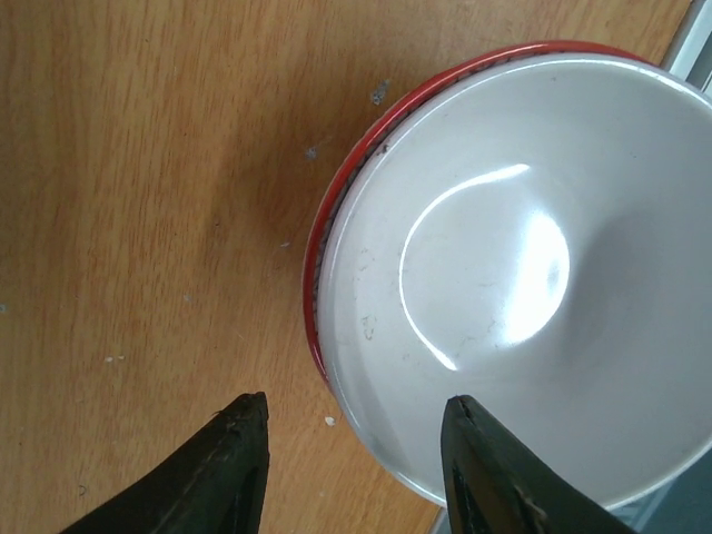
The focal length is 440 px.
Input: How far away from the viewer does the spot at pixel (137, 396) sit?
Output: 17.0 cm
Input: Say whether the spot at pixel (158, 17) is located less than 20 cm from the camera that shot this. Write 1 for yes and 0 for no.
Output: 1
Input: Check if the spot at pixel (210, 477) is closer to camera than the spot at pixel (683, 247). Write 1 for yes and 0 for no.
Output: 1
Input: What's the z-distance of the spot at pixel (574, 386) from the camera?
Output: 13.3 cm
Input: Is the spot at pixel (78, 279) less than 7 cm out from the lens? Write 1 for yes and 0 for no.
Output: 0
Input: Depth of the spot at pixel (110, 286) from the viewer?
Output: 15.1 cm
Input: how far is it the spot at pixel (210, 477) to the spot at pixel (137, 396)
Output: 12.5 cm
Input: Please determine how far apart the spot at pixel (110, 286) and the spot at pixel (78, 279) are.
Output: 1.0 cm
